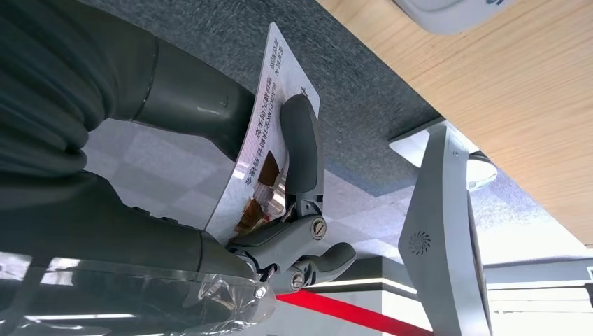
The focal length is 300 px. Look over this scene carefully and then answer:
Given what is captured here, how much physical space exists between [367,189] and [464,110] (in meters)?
1.818

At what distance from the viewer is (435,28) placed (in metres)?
0.136

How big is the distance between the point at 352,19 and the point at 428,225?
1136 millimetres

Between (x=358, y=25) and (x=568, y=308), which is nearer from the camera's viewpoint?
(x=358, y=25)

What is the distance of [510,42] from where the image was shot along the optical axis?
0.168m

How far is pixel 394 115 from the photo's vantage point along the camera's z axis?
134.3 cm

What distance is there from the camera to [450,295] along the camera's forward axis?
995mm

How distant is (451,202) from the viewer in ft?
3.900

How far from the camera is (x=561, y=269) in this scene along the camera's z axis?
2.874m

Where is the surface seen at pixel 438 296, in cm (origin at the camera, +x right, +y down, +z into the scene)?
(48.7, 42.5, 102.1)

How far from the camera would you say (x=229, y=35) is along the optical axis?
1.093 meters

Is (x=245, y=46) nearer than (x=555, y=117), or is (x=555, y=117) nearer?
(x=555, y=117)

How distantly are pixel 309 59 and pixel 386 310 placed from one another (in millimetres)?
2889

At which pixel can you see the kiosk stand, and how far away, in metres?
(440, 231), 1.112 metres

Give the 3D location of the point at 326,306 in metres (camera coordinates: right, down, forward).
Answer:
(0.083, 0.354, 0.792)

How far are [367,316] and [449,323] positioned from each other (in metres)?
0.321

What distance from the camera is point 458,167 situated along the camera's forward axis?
130.2cm

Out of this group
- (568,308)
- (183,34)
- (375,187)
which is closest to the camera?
(183,34)

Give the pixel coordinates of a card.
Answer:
(269, 137)
